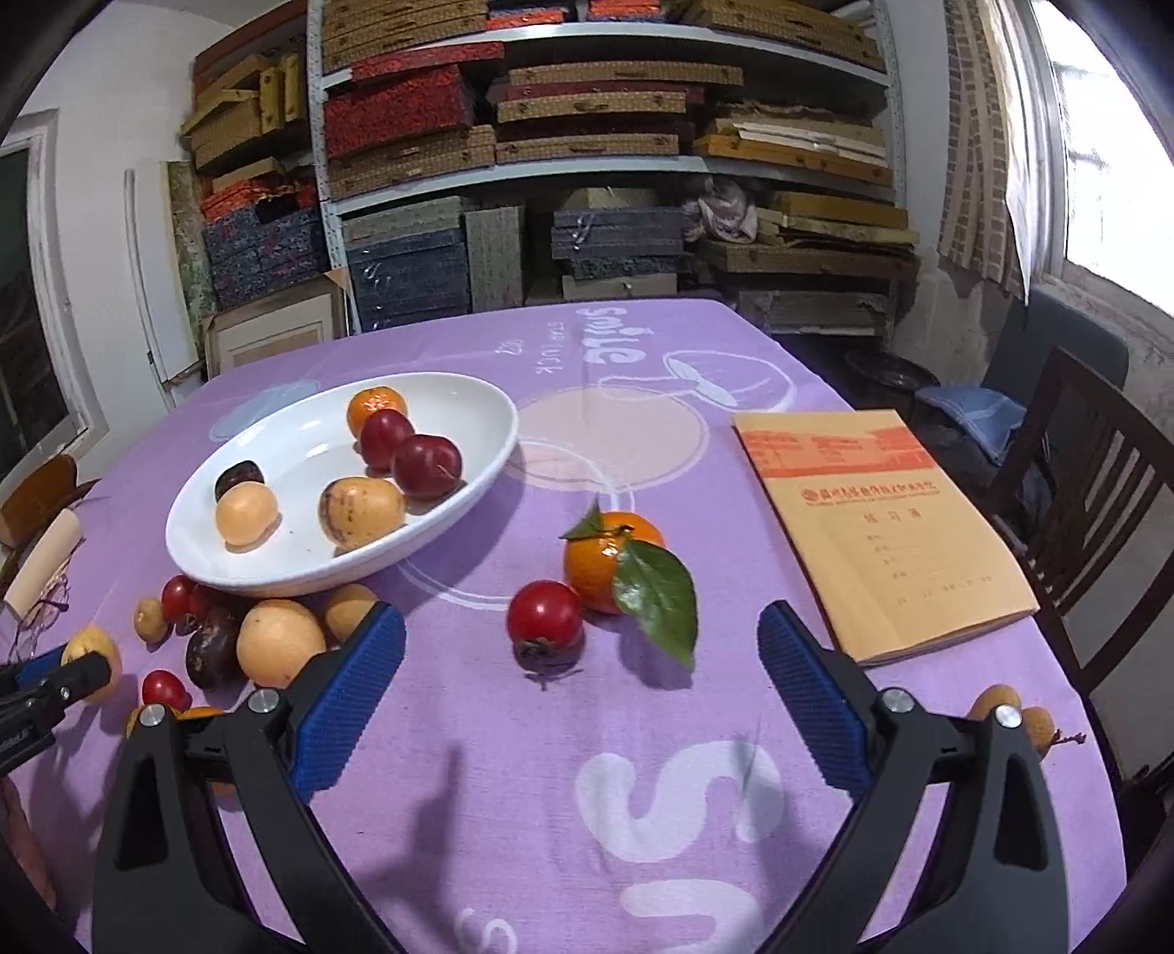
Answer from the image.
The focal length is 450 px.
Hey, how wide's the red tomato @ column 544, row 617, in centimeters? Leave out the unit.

3.0

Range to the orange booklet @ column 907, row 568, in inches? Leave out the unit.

7.5

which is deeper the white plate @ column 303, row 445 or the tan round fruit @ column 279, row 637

white plate

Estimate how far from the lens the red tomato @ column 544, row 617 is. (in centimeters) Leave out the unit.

16.9

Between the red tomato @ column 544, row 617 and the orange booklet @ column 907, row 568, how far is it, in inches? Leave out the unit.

7.4

